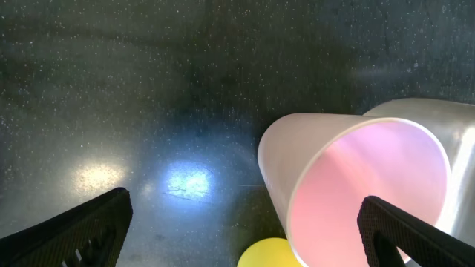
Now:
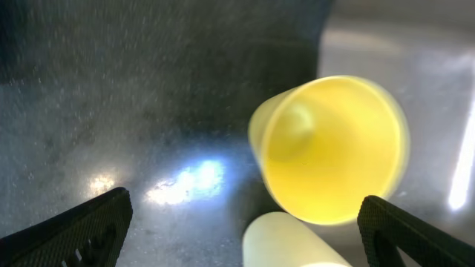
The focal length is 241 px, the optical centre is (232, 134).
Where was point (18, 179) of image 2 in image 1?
out of view
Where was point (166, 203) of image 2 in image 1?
out of view
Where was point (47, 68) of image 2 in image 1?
[18, 223]
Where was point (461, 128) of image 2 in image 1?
hidden
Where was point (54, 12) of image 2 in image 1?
[27, 167]
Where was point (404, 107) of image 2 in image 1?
hidden
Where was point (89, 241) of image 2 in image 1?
on the gripper
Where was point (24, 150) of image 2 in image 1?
out of view
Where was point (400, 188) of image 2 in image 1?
out of view
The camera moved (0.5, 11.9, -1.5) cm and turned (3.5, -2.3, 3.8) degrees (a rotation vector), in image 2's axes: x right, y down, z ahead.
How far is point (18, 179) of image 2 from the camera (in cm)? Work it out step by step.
In image 1: out of view, so can't triangulate
Depth by eye ≈ 17.2 cm
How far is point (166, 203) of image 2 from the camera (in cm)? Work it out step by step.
In image 1: out of view, so can't triangulate
Depth by eye ≈ 19.3 cm
